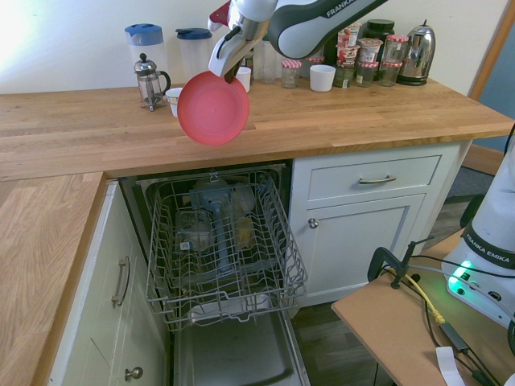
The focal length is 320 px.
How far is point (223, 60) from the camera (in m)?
0.651
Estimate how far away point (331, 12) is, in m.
0.501
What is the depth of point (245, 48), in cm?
71.3
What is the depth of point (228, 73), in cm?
79.0
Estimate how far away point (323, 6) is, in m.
0.497
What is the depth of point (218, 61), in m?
0.657
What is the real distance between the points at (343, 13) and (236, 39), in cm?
23.4
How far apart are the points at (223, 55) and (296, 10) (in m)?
0.185
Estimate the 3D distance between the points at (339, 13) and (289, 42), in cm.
9.1
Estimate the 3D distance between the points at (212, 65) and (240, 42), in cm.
7.6
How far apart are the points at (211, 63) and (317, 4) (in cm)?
25.8
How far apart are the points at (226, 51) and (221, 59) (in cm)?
2.0
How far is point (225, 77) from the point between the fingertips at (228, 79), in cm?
1.4
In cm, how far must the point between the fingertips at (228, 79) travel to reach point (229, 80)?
1.6
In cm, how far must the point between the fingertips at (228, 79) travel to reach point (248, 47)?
12.2
